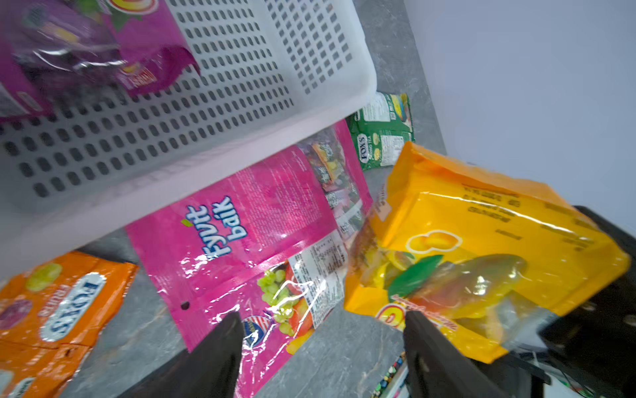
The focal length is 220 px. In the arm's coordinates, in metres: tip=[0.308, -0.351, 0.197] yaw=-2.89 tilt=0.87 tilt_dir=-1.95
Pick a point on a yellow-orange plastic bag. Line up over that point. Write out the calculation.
Yellow-orange plastic bag: pixel (473, 247)
Spot straight below the gripper: (229, 278)
Error right in the image ~ 0.086 m
Error up in the image ~ 0.029 m
Image right, in the arm's axes = (cos(yaw), sin(yaw)) = (cos(-2.89), sin(-2.89)) = (-0.969, -0.249)
Image up, in the arm's axes = (-sin(yaw), cos(yaw)) = (0.249, -0.969)
Move = error right * image right + error up * image up = 0.086 * (-0.969, -0.249) + 0.029 * (0.249, -0.969) = (-0.076, -0.050) m
Goal = tip + move = (0.308, -0.351) + (-0.076, -0.050) = (0.232, -0.401) m
Distance to move = sqrt((-0.076)**2 + (-0.050)**2) = 0.091 m
Lined up before the move (within 0.02 m)? 0.091 >= 0.02, so no
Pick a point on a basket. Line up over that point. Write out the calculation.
Basket: pixel (98, 163)
Spot straight below the gripper: (229, 278)
Error right in the image ~ -0.110 m
Error up in the image ~ 0.094 m
Image right, in the arm's axes = (cos(yaw), sin(yaw)) = (cos(-2.89), sin(-2.89)) = (-0.969, -0.249)
Image up, in the arm's axes = (-sin(yaw), cos(yaw)) = (0.249, -0.969)
Move = error right * image right + error up * image up = -0.110 * (-0.969, -0.249) + 0.094 * (0.249, -0.969) = (0.130, -0.064) m
Goal = tip + move = (0.308, -0.351) + (0.130, -0.064) = (0.438, -0.415) m
Distance to move = sqrt(0.130**2 + (-0.064)**2) = 0.145 m
Lined up before the move (within 0.02 m)? 0.145 >= 0.02, so no
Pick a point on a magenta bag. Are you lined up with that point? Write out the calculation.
Magenta bag: pixel (243, 247)
Spot straight below the gripper: (229, 278)
Error right in the image ~ 0.009 m
Error up in the image ~ 0.029 m
Image right, in the arm's axes = (cos(yaw), sin(yaw)) = (cos(-2.89), sin(-2.89)) = (-0.969, -0.249)
Image up, in the arm's axes = (-sin(yaw), cos(yaw)) = (0.249, -0.969)
Move = error right * image right + error up * image up = 0.009 * (-0.969, -0.249) + 0.029 * (0.249, -0.969) = (-0.001, -0.030) m
Goal = tip + move = (0.308, -0.351) + (-0.001, -0.030) = (0.307, -0.381) m
Distance to move = sqrt((-0.001)**2 + (-0.030)**2) = 0.030 m
Lined up (within 0.02 m)? 0.030 >= 0.02, so no
